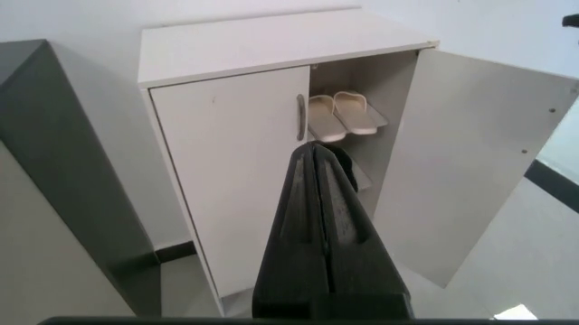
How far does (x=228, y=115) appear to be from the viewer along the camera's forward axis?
0.513 m

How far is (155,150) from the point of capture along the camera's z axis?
80.5 centimetres

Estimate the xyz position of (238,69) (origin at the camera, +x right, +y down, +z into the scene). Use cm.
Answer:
(-8.3, -15.7, 47.1)

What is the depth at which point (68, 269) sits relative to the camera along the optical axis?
0.615m

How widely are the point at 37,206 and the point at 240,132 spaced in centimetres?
37.2

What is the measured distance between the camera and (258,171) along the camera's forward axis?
62.2 centimetres

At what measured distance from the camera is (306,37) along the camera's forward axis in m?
0.583

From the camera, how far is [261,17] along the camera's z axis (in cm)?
66.1

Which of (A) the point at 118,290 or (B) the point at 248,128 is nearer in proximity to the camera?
(B) the point at 248,128

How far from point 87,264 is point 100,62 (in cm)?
44.3

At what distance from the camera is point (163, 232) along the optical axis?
40.32 inches

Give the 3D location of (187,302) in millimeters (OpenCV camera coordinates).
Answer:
(-320, 426, 914)

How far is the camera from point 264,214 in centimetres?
71.5

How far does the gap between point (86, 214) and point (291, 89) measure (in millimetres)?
515

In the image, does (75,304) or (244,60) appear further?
(75,304)

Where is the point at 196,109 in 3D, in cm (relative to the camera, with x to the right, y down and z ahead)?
(-15.5, -9.6, 48.7)

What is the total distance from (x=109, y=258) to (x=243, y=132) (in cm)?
47.0

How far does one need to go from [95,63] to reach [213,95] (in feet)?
1.166

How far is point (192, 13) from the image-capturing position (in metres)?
0.632
